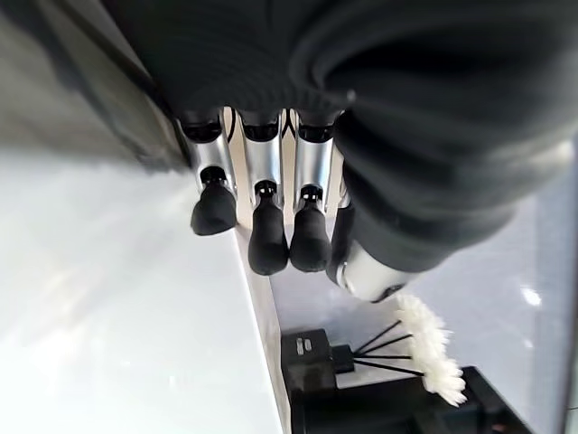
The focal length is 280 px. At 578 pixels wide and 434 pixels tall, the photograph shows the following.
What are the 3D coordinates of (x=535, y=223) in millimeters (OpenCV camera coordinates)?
(259, -12, 305)

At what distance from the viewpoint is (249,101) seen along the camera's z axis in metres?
0.069

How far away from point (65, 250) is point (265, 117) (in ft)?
0.322

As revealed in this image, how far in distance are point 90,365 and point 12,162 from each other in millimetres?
121

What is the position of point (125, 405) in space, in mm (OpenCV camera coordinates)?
(-108, 108, 179)

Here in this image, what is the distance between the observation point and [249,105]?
0.072 meters

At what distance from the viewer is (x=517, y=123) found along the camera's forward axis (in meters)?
0.043

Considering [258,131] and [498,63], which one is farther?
[258,131]

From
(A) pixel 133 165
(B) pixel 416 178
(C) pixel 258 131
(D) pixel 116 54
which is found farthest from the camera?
(C) pixel 258 131

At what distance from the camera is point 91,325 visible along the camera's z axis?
14.4cm

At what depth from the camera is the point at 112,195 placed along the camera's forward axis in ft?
0.370

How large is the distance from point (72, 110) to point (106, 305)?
96 millimetres

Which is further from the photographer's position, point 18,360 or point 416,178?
point 18,360

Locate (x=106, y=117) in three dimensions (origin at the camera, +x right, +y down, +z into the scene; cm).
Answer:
(-6.3, -3.9, 9.3)

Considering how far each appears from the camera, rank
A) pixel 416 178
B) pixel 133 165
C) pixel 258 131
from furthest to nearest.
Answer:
pixel 258 131 > pixel 133 165 > pixel 416 178

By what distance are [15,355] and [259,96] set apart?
5.89 inches

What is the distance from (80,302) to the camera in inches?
5.21

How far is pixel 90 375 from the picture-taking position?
159 millimetres

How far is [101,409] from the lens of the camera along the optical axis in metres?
0.171

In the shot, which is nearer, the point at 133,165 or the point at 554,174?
the point at 554,174

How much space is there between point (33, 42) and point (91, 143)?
1.25 inches

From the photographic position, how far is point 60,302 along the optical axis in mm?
126

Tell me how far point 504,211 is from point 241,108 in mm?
65
